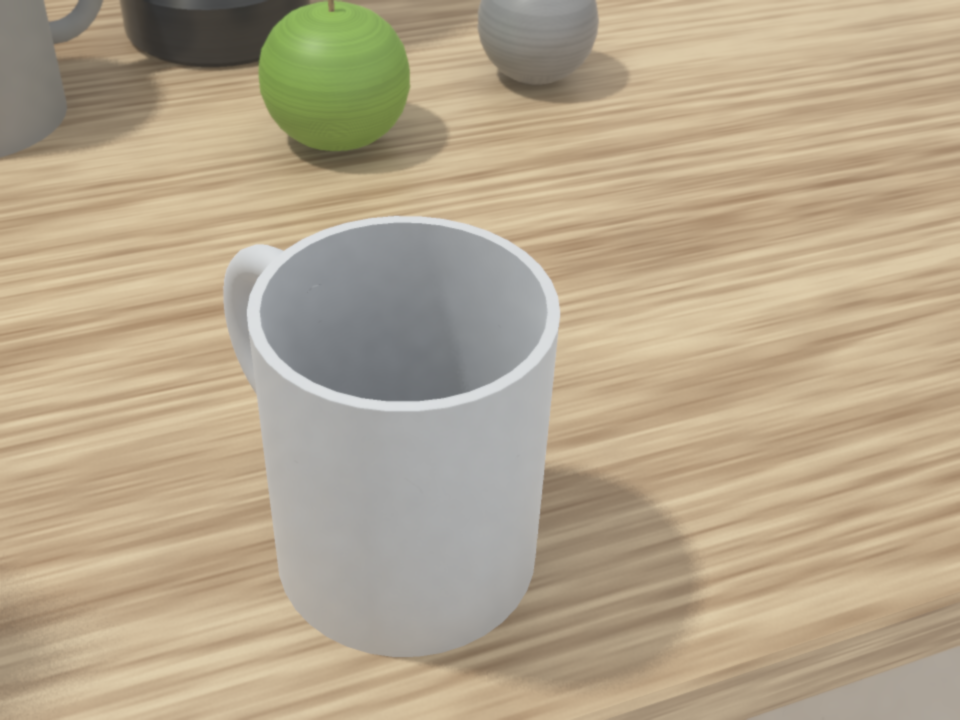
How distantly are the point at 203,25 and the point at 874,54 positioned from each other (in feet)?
1.098

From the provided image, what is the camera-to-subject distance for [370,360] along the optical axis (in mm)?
337

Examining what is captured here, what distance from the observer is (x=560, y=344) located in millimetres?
414

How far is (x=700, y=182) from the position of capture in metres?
0.498

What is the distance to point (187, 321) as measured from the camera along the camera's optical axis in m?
0.417

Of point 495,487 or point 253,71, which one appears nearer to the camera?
point 495,487

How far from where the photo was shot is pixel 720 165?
50.9cm

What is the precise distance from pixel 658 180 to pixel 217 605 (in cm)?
27.1

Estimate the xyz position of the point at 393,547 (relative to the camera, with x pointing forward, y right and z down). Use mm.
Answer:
(284, -21, 46)

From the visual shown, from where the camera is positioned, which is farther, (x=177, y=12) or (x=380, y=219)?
(x=177, y=12)

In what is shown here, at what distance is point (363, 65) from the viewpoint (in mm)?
469

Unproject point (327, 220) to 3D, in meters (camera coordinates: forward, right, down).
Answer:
(0.468, -0.061, -0.056)

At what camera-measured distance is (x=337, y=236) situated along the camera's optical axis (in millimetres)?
304

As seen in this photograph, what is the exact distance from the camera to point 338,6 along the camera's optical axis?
1.578 ft

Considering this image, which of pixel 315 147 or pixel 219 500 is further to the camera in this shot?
pixel 315 147

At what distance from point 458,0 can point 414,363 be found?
13.65 inches

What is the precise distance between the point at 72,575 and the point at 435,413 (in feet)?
0.455
